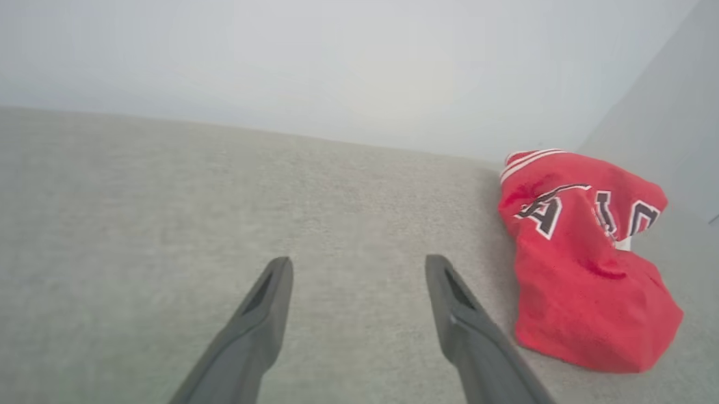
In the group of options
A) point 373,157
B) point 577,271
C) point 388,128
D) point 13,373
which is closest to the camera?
point 13,373

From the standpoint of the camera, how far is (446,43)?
0.472 m

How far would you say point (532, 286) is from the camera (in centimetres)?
21.2

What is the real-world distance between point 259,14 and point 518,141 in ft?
1.622

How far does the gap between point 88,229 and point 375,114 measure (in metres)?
0.399

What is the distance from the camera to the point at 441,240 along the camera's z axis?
264 mm

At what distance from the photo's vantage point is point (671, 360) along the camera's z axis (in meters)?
0.241

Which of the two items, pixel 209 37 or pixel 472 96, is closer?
pixel 209 37

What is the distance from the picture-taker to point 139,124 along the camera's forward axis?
0.957 ft

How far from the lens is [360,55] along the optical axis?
450 mm

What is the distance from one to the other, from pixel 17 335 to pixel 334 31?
1.344 feet

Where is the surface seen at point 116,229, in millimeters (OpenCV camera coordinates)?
(-147, 17, 200)

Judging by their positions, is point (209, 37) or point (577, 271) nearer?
point (577, 271)

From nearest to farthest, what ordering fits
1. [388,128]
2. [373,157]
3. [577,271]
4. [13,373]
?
[13,373] → [577,271] → [373,157] → [388,128]

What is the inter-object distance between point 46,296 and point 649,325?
0.335 meters

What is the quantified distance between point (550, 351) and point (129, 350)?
23.3 centimetres

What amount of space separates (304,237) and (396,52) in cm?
33.7

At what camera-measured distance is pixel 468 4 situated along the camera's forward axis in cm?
44.4

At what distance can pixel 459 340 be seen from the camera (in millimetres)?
76

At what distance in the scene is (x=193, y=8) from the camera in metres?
0.367

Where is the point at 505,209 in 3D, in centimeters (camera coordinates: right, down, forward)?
(12.8, 0.7, 29.3)

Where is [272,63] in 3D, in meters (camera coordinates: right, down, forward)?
(-0.110, -0.175, 0.427)

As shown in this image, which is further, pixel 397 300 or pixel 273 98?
pixel 273 98
